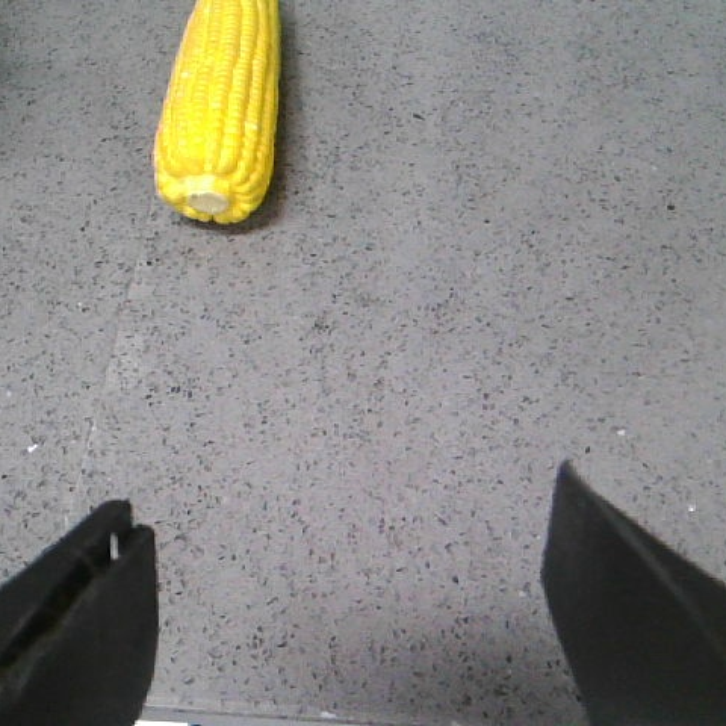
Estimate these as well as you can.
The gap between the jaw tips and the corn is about 9.2 inches.
